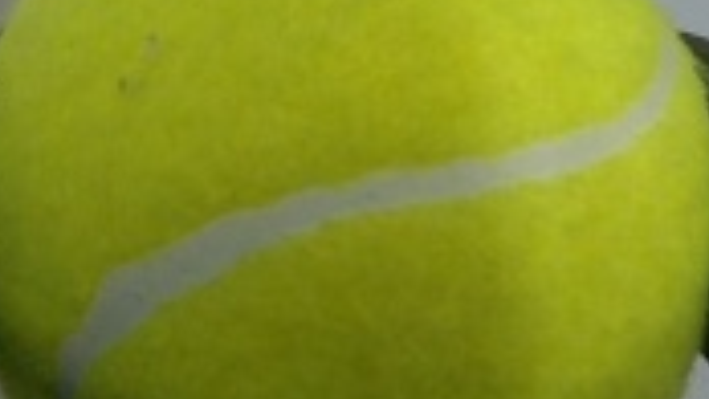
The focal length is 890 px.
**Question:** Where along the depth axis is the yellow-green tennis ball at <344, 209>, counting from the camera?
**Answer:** 6.4 centimeters

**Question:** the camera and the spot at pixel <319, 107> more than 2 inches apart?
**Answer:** yes

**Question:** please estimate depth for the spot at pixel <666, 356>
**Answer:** 7.5 centimeters

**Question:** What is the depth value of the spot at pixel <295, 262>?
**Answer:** 6.4 centimeters

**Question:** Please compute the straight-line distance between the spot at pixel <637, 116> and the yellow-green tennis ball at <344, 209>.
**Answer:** 2.6 centimeters

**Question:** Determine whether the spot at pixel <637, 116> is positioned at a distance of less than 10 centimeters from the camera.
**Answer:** yes

